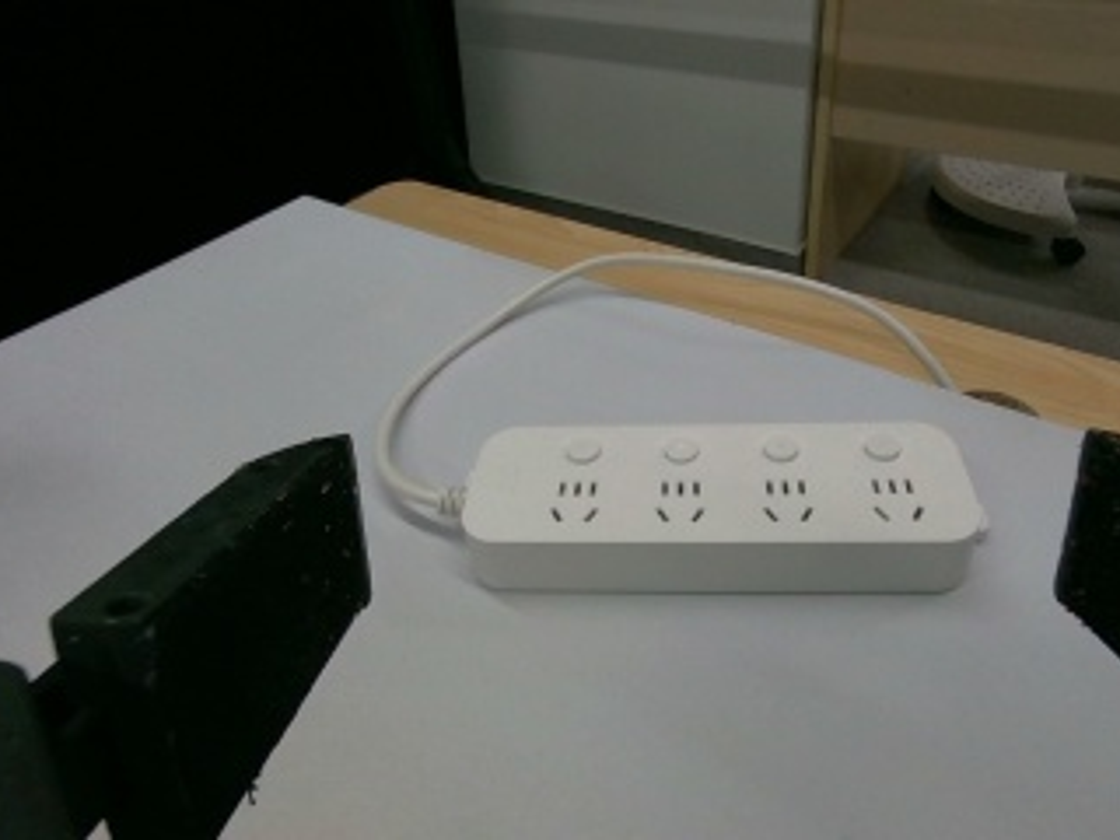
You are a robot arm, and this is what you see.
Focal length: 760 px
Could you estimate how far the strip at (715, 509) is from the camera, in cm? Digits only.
29.4
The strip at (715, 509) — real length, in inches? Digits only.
8.0
